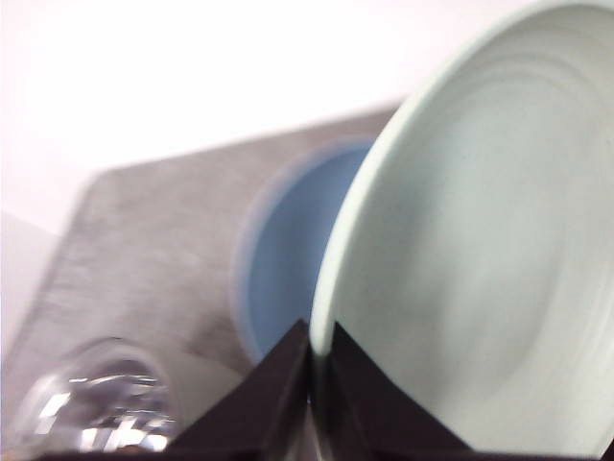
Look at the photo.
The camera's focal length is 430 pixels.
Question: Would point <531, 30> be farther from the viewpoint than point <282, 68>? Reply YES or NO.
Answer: NO.

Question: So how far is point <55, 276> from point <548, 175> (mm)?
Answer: The distance is about 891 millimeters.

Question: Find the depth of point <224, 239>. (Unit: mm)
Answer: About 598 millimeters.

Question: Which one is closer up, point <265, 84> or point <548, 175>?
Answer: Point <548, 175> sits closer.

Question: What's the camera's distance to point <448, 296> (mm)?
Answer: Looks like 159 millimeters.

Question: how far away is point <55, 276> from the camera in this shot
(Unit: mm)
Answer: About 830 millimeters.

